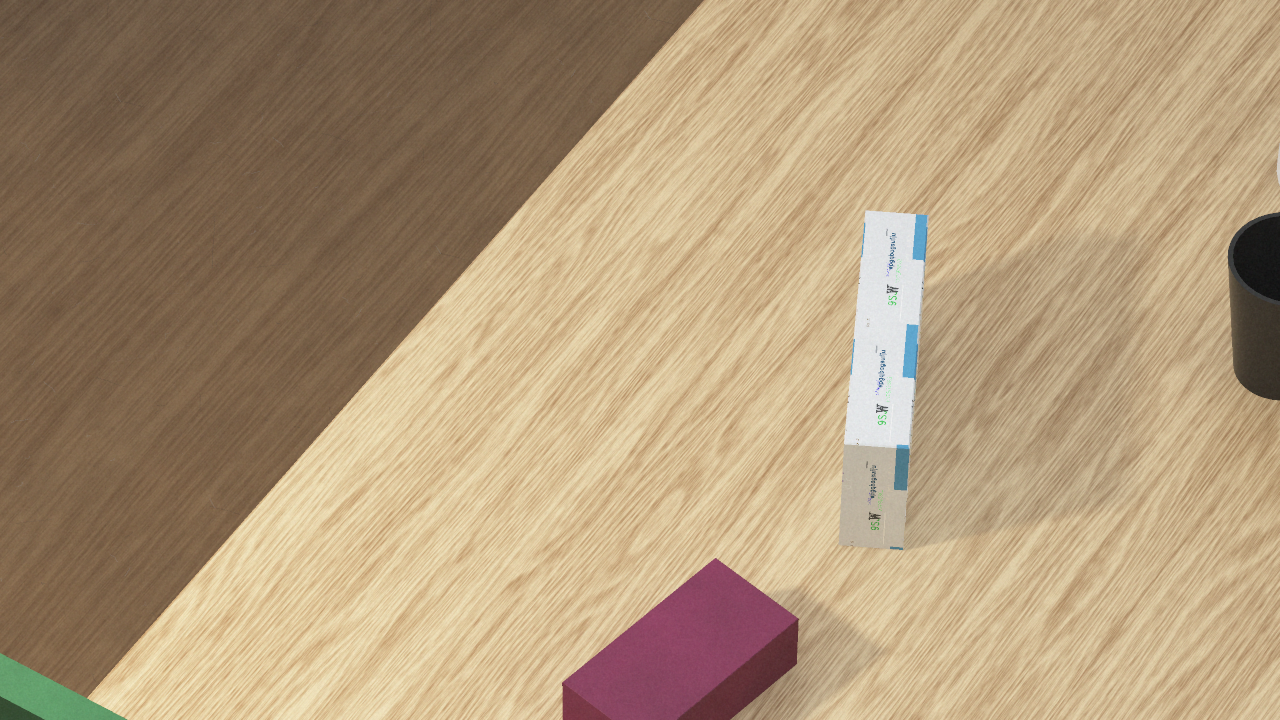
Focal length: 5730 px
Report the depth value at the box at pixel (883, 380). Answer in feet. Roughly is fine. Answer in a sentence.
=> It's about 10 feet away.
How far is point (546, 331) from me, looking through this camera, in feet? Roughly is fine. Tell me briefly.
=> About 11 feet.
What's the camera depth reading for point (228, 415), in feet? Roughly is fine. Tell me briefly.
=> Maybe 14 feet.
What's the camera depth reading for point (609, 35), in feet? Roughly is fine. Tell me briefly.
=> About 15 feet from the camera.
